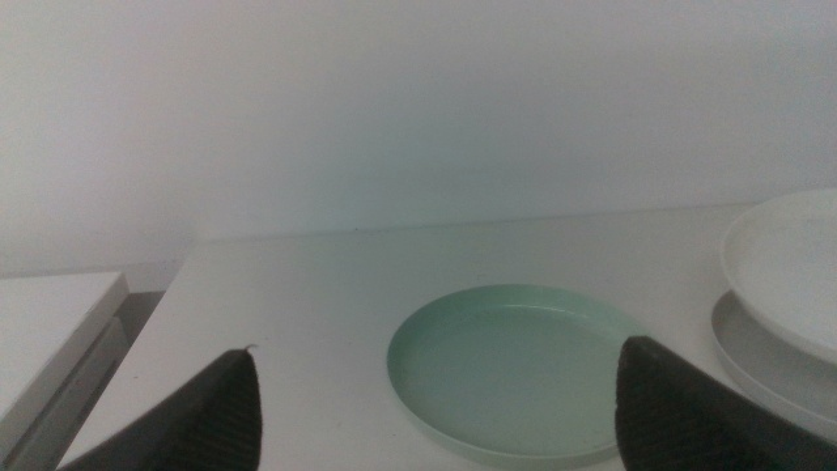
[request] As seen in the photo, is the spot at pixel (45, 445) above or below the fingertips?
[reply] Below
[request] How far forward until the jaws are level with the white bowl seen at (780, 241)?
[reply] 13.0 in
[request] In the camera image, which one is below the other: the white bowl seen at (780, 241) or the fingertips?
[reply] The fingertips
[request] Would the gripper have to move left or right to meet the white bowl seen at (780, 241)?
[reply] Right
